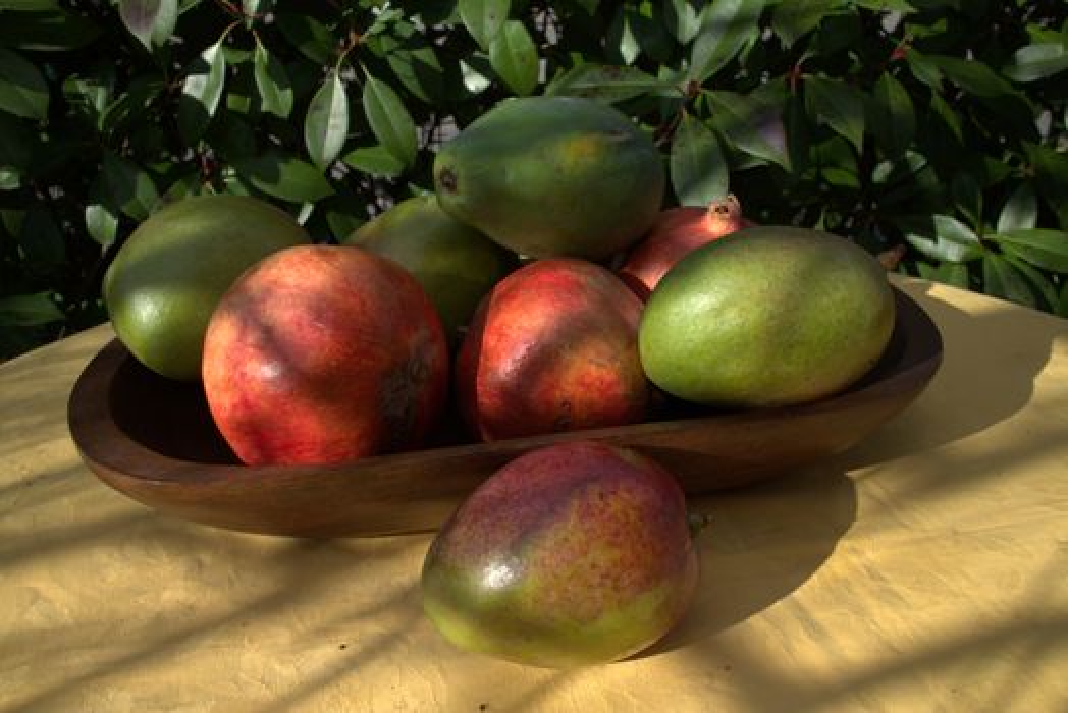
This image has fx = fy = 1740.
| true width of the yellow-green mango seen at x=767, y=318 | 8 centimetres |
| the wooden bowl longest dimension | 37 centimetres |
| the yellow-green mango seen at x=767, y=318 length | 12 centimetres |
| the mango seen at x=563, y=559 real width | 9 centimetres |
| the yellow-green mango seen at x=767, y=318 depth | 79 centimetres |
